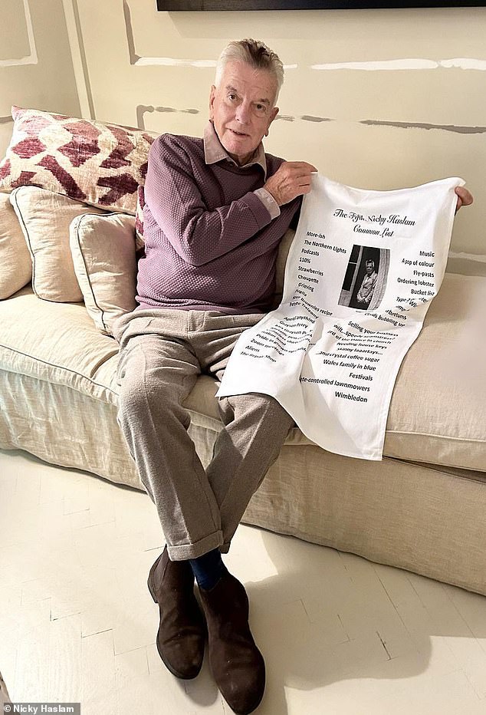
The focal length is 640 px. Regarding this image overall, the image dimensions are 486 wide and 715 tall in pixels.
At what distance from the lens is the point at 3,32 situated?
234 cm

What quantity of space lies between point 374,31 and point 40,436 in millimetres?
1580

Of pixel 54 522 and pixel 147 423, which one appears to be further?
pixel 54 522

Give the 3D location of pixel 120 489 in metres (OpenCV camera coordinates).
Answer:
(-0.35, 0.38, 1.83)

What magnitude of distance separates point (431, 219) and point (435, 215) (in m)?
0.01

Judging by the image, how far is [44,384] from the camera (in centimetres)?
179

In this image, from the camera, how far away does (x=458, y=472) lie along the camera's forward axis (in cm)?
139

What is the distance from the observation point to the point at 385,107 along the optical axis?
6.64ft

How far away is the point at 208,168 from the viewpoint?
1.70 m

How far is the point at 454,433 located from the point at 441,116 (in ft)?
3.58

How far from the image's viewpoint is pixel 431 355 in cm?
149

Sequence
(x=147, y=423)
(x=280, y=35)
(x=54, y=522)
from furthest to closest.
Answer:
(x=280, y=35) → (x=54, y=522) → (x=147, y=423)

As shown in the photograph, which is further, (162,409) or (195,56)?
(195,56)

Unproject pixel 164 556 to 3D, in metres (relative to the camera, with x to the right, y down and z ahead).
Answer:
(-0.18, 0.45, 1.45)

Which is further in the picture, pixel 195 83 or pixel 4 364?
pixel 195 83

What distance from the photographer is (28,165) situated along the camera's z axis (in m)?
1.97

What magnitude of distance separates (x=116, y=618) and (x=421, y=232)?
3.91 ft

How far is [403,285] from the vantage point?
1.64 metres

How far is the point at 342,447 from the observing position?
4.62 feet

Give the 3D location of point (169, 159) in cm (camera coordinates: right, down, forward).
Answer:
(-19, -52, 166)

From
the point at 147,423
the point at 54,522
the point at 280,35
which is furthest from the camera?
the point at 280,35

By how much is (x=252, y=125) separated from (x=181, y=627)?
1.22 meters

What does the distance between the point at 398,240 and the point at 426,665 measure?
3.29 feet
